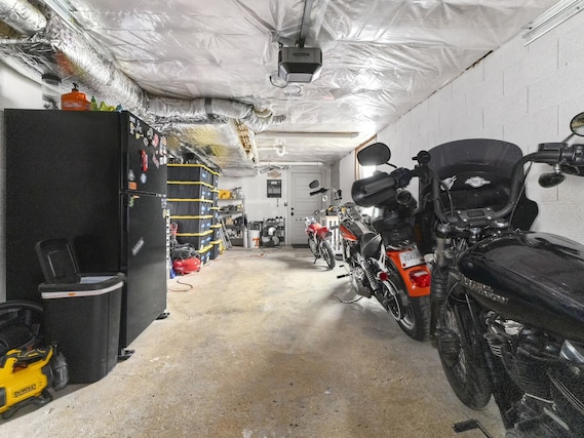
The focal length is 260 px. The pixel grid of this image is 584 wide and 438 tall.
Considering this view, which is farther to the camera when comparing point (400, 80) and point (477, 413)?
point (400, 80)

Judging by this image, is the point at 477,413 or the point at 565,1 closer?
the point at 477,413

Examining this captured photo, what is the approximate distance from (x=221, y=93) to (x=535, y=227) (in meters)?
2.93

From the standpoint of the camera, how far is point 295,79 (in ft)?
6.70

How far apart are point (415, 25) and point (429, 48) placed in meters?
0.39

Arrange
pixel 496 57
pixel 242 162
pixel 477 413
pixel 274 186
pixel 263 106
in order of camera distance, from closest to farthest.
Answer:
pixel 477 413
pixel 496 57
pixel 263 106
pixel 242 162
pixel 274 186

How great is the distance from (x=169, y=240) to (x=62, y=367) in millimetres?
2603

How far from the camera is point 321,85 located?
268 centimetres

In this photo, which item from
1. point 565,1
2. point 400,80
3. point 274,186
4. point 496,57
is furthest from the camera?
point 274,186

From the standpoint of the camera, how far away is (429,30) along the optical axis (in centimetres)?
178

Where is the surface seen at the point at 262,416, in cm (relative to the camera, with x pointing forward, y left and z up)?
(121, 14, -91)

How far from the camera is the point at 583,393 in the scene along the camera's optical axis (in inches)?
21.7

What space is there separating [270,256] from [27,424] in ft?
14.4

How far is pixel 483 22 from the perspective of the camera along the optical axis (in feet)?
5.65

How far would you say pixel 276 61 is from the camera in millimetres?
2180

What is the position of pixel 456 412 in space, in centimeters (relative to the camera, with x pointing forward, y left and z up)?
(125, -76, -90)

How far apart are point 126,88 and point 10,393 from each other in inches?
90.2

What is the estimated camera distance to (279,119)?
3564 millimetres

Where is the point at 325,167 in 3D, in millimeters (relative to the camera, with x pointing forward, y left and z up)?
(7466, -937, 1439)

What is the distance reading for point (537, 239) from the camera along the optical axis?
74cm

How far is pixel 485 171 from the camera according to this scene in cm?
114

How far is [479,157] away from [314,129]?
11.2 ft

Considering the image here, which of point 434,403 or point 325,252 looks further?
point 325,252
